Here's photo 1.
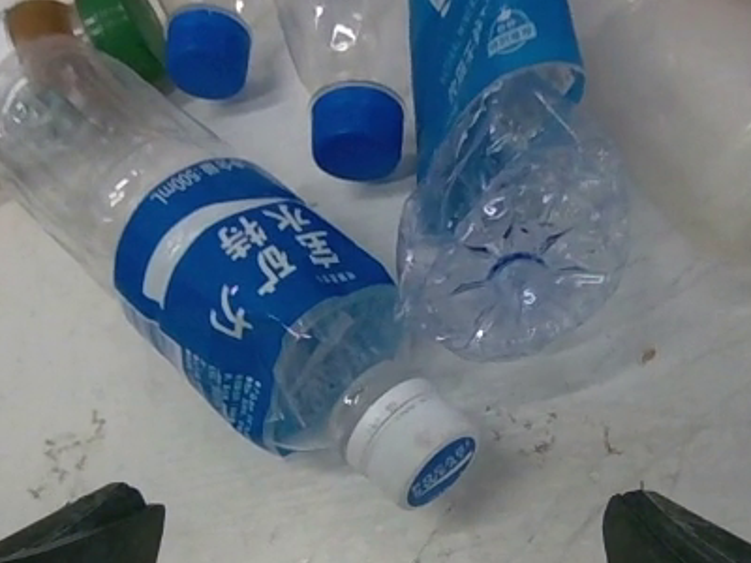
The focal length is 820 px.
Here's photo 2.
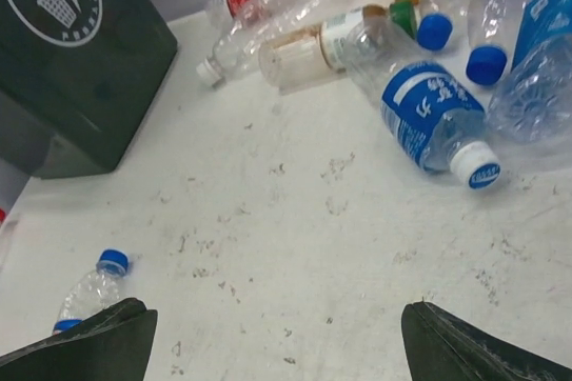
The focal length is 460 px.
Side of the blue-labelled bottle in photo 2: right.
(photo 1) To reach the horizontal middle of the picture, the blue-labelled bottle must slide right.
